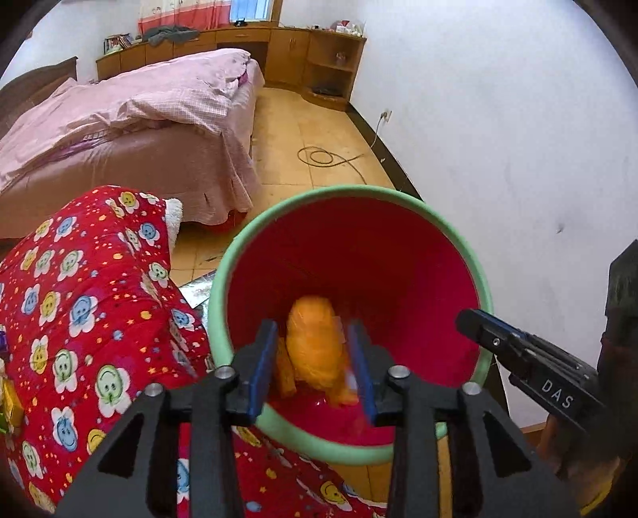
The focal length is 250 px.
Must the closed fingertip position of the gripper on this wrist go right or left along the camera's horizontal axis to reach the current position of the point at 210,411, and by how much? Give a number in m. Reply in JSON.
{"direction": "left", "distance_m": 0.030}

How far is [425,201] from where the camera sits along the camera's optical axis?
107.6 centimetres

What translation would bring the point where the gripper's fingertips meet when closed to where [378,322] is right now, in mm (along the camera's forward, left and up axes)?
(237, -97, -57)

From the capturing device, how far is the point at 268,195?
110.7 cm

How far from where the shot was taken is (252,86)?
1039mm

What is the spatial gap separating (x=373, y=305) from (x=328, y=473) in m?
0.248

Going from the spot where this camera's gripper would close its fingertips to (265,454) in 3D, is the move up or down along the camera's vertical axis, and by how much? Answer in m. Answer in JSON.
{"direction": "down", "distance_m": 0.099}

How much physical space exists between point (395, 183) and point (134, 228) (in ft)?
4.391

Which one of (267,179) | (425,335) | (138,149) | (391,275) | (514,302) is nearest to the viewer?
(425,335)

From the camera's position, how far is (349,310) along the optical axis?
0.391m

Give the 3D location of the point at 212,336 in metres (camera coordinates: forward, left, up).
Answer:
(0.138, 0.064, -0.045)

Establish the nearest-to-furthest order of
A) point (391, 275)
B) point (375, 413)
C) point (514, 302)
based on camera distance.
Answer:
point (375, 413)
point (391, 275)
point (514, 302)

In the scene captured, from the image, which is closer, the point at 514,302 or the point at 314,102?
the point at 514,302

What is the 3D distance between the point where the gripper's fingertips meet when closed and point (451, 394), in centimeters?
8.0

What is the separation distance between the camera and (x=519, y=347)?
95 mm

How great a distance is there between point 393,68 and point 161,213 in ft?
5.373

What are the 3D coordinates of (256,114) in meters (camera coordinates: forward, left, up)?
(1.717, 0.497, 1.229)

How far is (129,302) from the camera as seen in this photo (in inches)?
5.97

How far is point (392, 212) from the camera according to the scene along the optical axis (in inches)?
9.78

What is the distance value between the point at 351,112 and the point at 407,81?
3.007 ft

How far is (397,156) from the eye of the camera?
128.9 cm

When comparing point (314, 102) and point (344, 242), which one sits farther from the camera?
point (314, 102)

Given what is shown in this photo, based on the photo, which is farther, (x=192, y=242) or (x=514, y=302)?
(x=192, y=242)

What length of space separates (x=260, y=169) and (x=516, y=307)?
51.94 inches

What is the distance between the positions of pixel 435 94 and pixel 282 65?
2.031m

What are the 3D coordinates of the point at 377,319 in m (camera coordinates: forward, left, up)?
(0.370, -0.095, -0.087)

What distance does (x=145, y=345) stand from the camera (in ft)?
0.438
